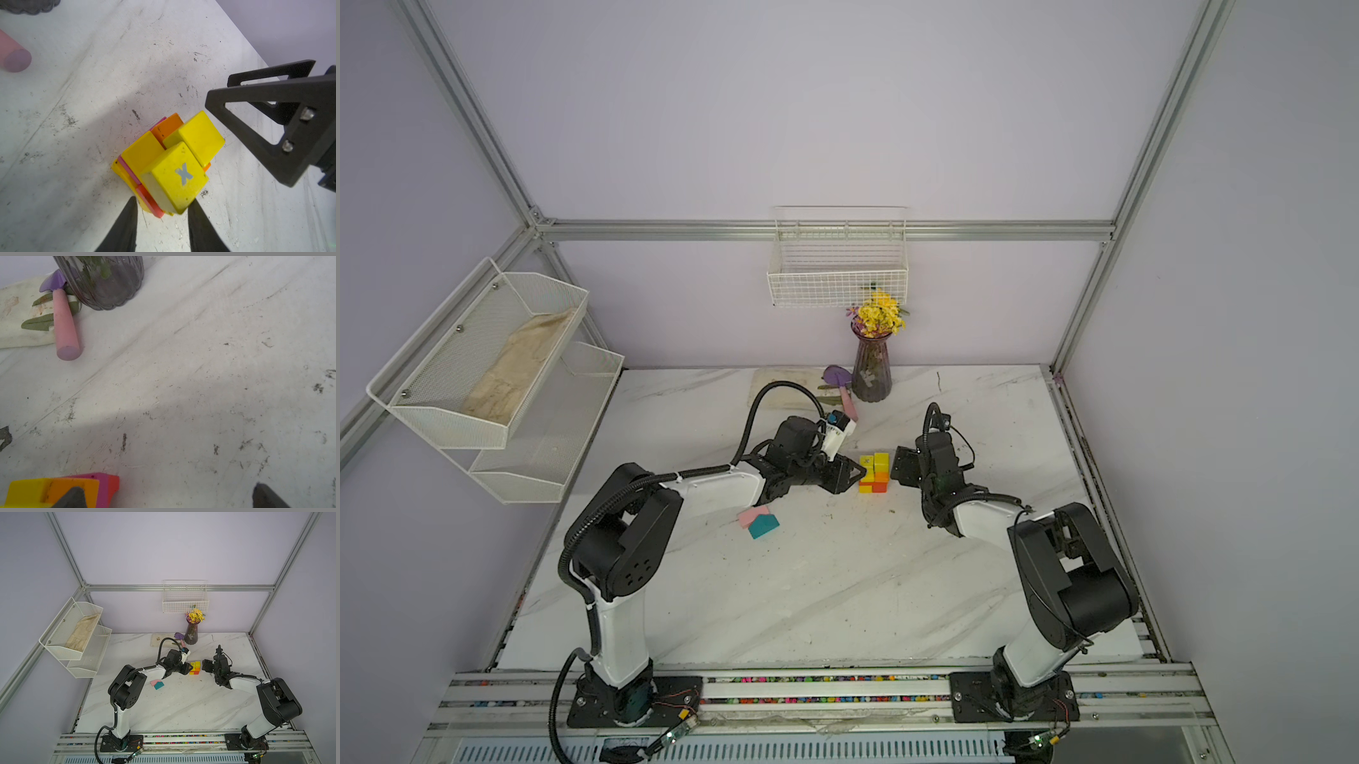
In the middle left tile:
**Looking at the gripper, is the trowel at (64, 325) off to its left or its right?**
Relative to the gripper, the trowel at (64, 325) is on the left.

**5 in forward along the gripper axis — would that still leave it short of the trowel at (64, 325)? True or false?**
true

